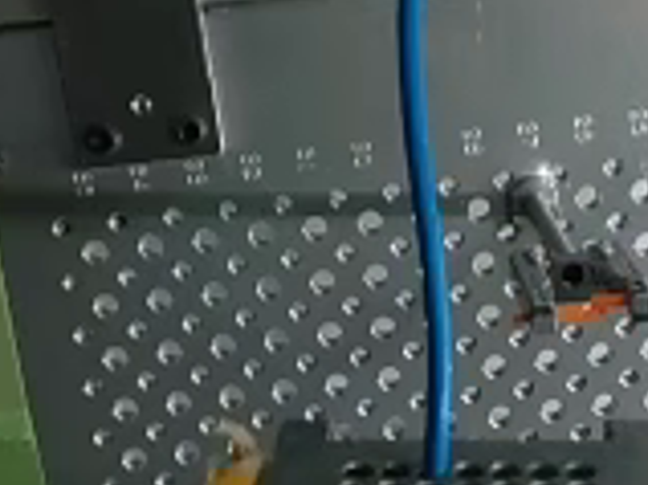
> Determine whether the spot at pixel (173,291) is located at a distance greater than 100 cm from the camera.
no
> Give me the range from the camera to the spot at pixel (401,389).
45.8 cm
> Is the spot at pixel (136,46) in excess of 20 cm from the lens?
yes
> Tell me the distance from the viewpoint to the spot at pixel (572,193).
44.0 cm
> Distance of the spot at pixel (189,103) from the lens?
43.9 cm
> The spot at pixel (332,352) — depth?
45.7 cm
